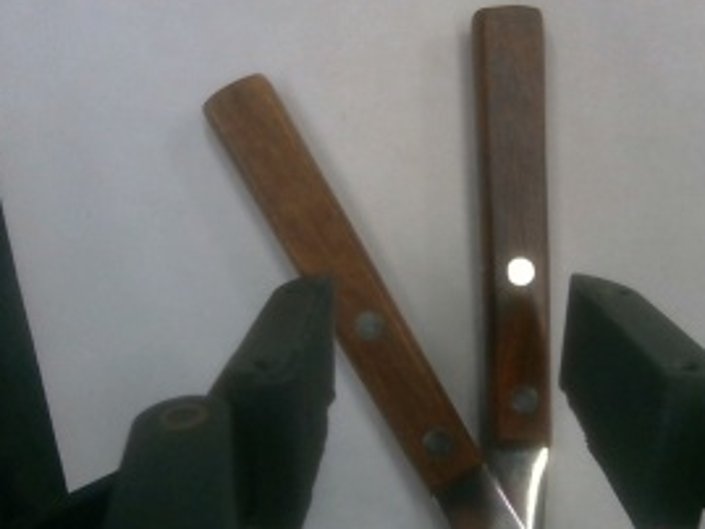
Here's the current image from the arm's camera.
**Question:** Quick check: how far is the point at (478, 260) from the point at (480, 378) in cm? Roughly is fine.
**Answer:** 3 cm

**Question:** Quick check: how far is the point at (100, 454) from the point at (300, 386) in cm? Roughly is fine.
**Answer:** 8 cm

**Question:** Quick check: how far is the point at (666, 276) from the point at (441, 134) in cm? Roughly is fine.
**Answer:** 6 cm

